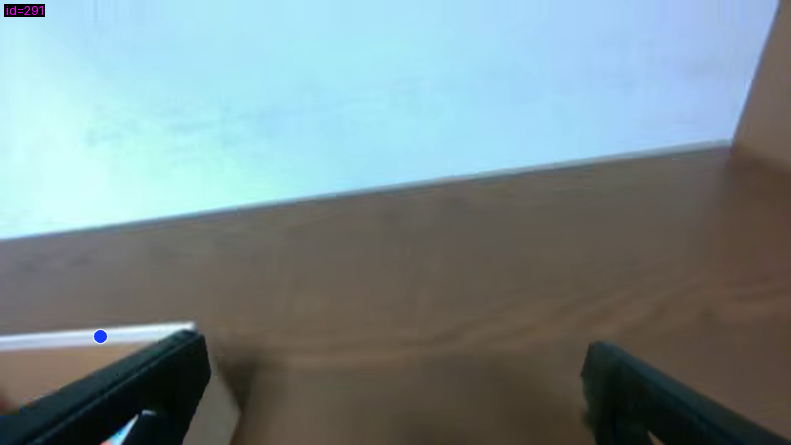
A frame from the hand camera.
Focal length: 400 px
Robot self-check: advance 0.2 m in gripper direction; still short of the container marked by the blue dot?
No
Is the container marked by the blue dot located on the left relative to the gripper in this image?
Yes
